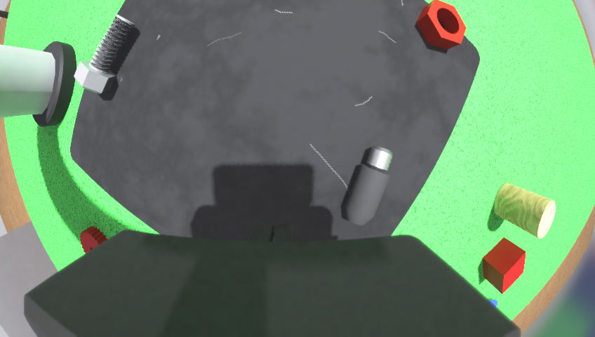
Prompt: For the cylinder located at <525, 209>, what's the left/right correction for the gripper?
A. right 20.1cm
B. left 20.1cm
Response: A

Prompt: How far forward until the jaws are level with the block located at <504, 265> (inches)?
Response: 0.3in

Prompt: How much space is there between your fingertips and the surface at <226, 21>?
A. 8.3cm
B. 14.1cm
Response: B

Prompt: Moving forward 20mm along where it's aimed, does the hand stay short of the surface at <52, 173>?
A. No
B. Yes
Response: B

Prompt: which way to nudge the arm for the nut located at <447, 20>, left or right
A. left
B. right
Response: B

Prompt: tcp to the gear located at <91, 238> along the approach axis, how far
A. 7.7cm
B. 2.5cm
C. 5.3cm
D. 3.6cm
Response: B

